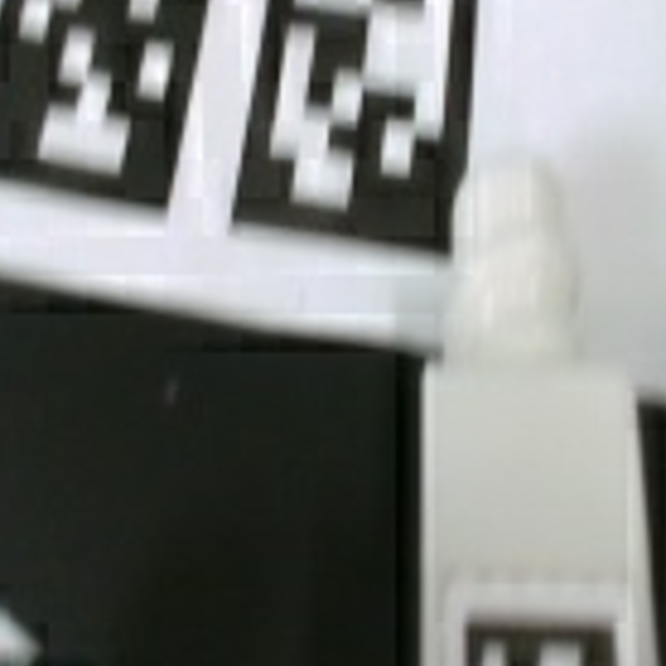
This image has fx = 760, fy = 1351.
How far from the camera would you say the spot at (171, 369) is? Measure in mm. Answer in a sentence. The spot at (171, 369) appears at a camera distance of 150mm.
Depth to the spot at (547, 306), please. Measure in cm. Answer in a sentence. In this image, the depth of the spot at (547, 306) is roughly 11.8cm.
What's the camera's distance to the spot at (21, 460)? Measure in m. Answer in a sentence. Along the camera's viewing axis, the spot at (21, 460) is 0.148m out.
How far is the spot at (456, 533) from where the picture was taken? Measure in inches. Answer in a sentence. The distance from the camera to the spot at (456, 533) is 4.1in.
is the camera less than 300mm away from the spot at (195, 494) yep
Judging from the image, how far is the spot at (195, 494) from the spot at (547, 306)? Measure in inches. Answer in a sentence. The spot at (195, 494) and the spot at (547, 306) sit about 2.6in from each other.
